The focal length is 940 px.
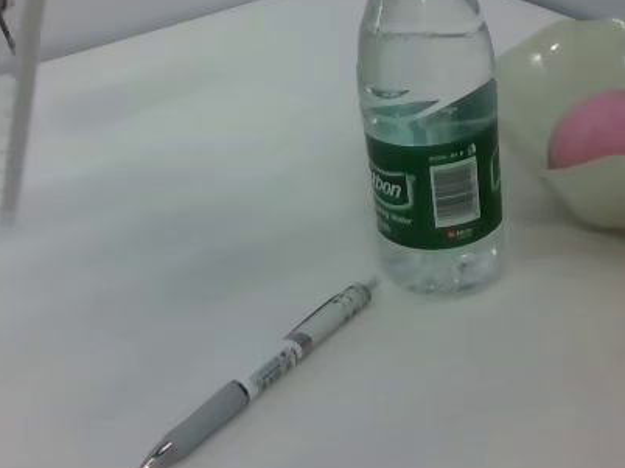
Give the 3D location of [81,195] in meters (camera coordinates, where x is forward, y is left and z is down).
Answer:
(0.599, 0.148, -0.025)

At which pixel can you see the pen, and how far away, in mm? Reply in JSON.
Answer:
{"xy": [257, 377], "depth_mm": 405}

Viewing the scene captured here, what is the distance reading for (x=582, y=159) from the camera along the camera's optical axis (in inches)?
17.93

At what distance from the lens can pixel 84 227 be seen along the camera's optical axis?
56.2 centimetres

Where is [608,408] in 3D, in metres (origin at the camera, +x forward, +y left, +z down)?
(0.374, -0.114, 0.067)

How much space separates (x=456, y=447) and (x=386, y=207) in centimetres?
11.7

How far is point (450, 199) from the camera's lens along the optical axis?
1.371 ft

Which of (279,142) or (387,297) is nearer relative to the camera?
(387,297)

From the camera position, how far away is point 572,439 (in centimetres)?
36.3

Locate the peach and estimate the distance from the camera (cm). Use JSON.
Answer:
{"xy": [622, 140], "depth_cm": 44.6}

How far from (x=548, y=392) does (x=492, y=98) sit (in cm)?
12.5

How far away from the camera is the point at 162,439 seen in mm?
384

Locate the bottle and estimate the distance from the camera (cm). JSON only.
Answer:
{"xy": [428, 112], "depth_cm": 39.8}

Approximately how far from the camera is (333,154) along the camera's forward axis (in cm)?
59.6

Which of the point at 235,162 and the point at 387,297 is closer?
the point at 387,297

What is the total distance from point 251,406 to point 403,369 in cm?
6.7

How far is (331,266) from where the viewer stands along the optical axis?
1.595 ft

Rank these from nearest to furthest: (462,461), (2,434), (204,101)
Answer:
(462,461) → (2,434) → (204,101)

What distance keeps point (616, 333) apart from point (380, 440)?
0.379ft

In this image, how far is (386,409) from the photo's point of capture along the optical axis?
0.391 m
